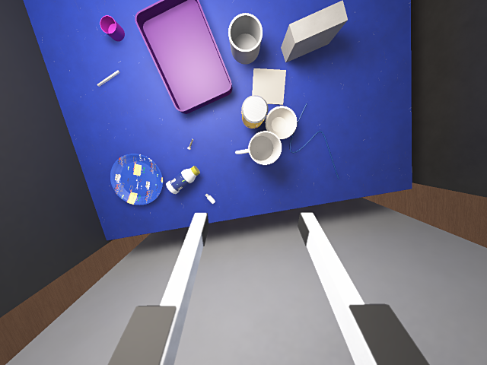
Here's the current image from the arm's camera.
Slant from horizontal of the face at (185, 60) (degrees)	0
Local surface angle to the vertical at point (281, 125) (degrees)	89
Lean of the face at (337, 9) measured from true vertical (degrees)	90
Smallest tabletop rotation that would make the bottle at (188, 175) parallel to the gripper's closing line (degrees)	35
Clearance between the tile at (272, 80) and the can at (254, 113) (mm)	10
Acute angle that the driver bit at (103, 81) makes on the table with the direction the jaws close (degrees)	30
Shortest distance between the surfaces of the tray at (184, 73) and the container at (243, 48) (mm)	33
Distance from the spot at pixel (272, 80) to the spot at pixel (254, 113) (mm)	176
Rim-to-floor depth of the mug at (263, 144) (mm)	105
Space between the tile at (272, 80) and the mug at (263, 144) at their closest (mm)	94
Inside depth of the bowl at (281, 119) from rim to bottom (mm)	36
